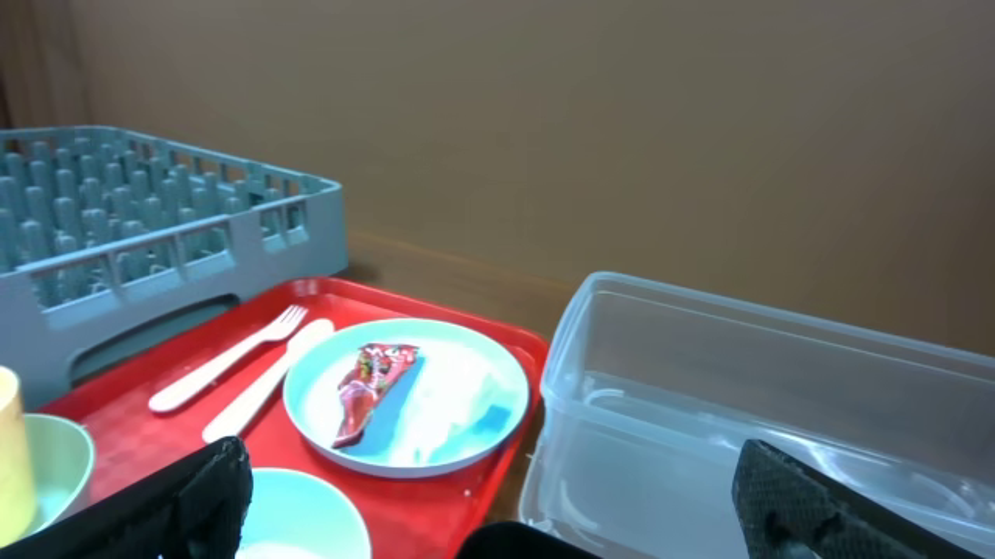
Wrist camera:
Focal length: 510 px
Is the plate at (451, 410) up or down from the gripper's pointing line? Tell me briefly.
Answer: It's down.
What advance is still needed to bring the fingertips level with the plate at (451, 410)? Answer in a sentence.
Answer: The forward distance from the fingertips along the gripper's axis to the plate at (451, 410) is 239 millimeters.
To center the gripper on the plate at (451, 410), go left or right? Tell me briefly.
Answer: Measured against the claw, the plate at (451, 410) lies left.
